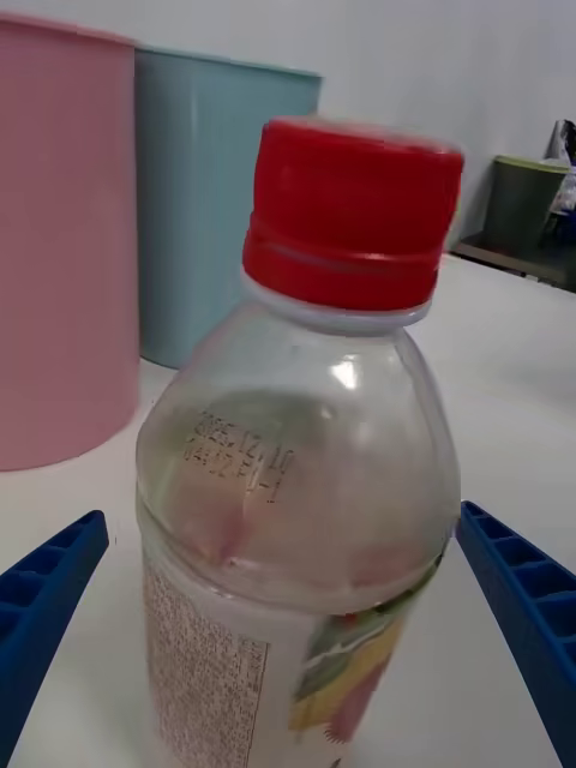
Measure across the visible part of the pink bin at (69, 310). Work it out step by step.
Actual span ≈ 21.9 cm
Opposite edges: (69, 28), (69, 456)
Span in the image = 456 − 28 = 428 px
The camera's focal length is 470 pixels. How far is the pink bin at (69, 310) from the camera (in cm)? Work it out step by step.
Depth = focal length × actual span / span in the image = 470 × 21.9 / 428 = 24.0 cm
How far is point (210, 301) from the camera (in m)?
0.366
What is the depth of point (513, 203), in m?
1.382
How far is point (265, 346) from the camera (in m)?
0.076
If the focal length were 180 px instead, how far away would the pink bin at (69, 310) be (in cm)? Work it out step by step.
Depth = focal length × actual span / span in the image = 180 × 21.9 / 428 = 9.2 cm
